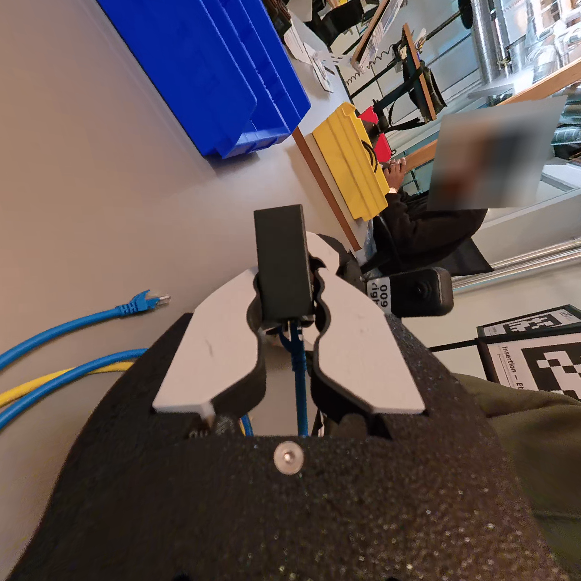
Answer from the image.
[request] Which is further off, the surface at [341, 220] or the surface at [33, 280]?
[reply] the surface at [341, 220]
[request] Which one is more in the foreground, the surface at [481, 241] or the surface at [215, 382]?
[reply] the surface at [215, 382]
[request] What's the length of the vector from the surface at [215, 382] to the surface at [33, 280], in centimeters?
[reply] 16.7 centimeters
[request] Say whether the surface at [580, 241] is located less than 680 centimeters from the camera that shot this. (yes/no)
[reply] yes
